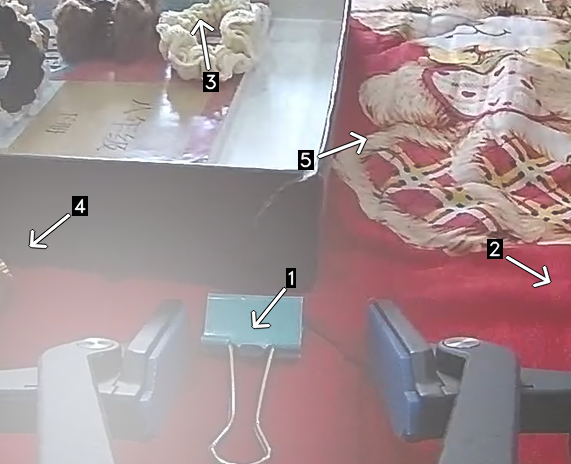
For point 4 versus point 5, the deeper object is point 5.
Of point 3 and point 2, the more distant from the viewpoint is point 3.
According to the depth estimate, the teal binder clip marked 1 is 17.2 cm from the camera.
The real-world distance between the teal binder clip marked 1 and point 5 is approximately 11.0 cm.
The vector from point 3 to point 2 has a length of 20.9 cm.
